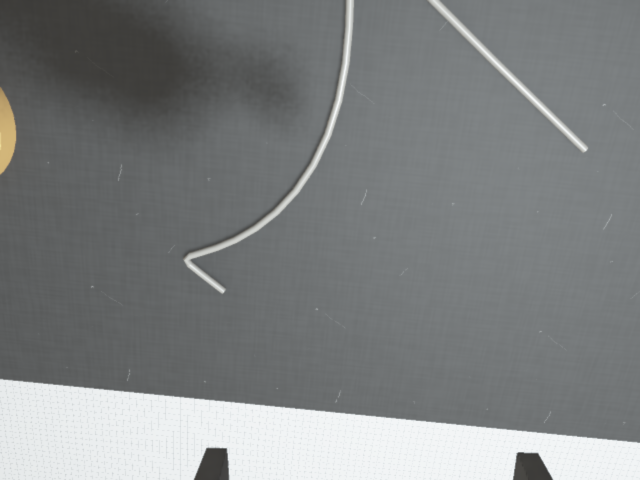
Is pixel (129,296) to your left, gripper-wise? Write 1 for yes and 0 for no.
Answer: 1
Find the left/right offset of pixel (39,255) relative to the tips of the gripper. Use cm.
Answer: left by 20.5
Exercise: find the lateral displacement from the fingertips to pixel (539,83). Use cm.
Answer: right by 10.8
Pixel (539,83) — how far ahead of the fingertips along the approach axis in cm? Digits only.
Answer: 22.7
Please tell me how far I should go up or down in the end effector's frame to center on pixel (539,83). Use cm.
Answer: up by 7.2
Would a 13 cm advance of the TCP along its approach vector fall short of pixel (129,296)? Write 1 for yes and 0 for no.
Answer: 1
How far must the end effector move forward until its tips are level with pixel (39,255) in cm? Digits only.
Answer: 23.5
